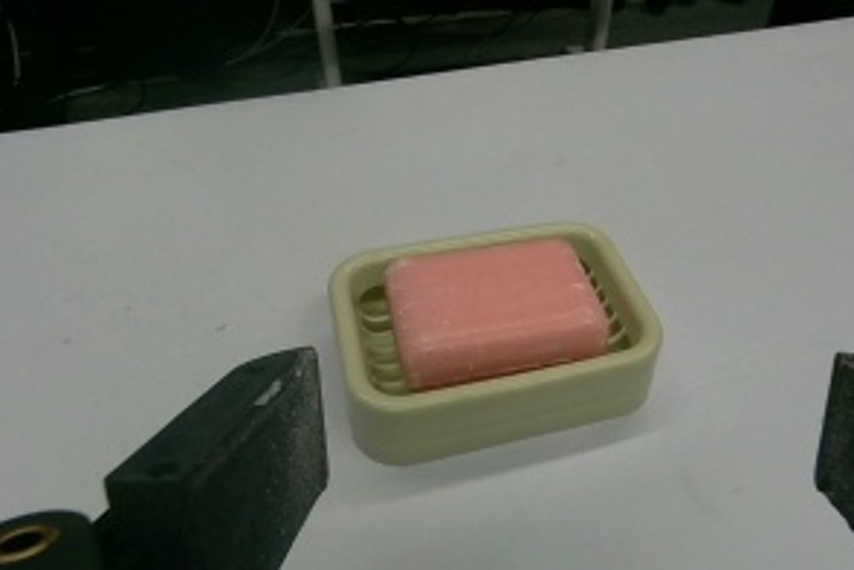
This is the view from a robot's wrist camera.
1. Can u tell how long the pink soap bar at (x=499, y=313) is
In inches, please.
around 2.9 inches
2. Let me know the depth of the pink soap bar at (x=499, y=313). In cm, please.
around 22.7 centimeters
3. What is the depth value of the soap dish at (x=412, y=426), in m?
around 0.220 meters
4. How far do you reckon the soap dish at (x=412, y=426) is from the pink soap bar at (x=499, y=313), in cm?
around 5.1 centimeters
